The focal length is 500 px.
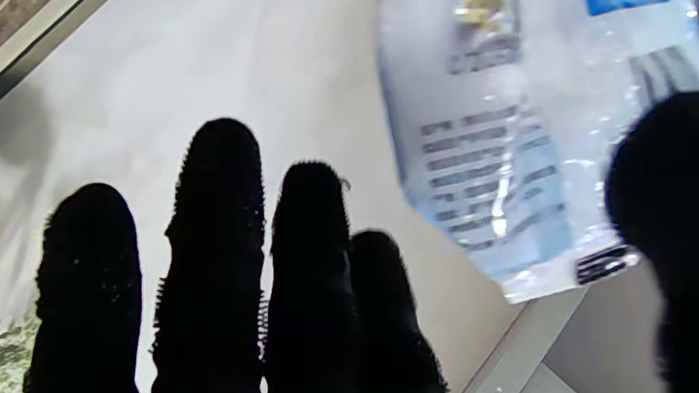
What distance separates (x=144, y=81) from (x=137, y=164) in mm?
94

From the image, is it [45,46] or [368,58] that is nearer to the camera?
[45,46]

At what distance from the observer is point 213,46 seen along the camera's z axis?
589 mm

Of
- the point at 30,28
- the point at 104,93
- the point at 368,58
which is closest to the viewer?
the point at 30,28

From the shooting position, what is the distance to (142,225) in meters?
0.543

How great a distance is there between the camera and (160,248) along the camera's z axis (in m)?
0.547

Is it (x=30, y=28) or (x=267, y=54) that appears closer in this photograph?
(x=30, y=28)

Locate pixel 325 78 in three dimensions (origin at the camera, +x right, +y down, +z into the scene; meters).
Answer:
(-0.031, -0.144, 0.628)

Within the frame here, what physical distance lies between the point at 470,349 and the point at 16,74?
60.7 centimetres

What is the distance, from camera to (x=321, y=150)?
61.6cm

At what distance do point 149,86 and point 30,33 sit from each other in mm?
127

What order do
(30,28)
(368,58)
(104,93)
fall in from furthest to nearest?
(368,58) → (104,93) → (30,28)

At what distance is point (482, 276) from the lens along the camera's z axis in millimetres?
662

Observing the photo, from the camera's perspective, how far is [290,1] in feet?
2.051

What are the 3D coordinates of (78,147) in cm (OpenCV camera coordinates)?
(-29.3, -5.3, 52.8)

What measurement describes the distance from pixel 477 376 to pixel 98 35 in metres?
0.607

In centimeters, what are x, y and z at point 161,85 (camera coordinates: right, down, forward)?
(-21.3, -12.6, 56.5)

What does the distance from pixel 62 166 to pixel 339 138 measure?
0.314 meters

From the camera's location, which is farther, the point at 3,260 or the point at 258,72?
the point at 258,72

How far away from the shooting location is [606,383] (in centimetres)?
68.8

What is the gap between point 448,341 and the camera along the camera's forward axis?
0.641 metres

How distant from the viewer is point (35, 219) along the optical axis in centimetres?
50.5

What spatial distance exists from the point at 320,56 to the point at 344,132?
0.322 ft
